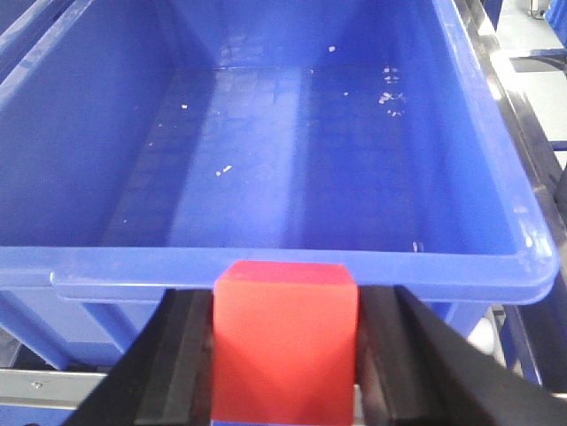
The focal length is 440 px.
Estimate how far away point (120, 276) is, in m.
0.216
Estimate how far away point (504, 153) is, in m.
0.247
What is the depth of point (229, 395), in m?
0.099
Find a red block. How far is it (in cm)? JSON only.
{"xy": [285, 355], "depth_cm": 9.8}
